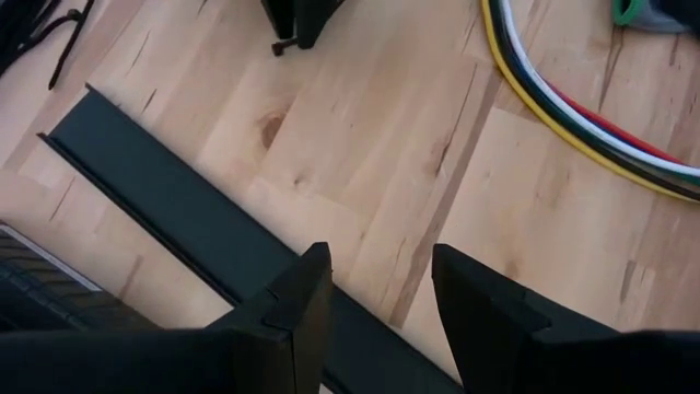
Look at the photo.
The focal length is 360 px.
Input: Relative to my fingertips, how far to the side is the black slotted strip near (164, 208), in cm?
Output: For the black slotted strip near (164, 208): 14.0 centimetres to the left.
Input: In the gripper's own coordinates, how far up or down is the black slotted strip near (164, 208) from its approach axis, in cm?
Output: In the end effector's frame, the vertical correction needed to align with the black slotted strip near (164, 208) is 3.3 centimetres down.
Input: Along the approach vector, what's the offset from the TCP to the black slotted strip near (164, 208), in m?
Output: Something like 0.130 metres.
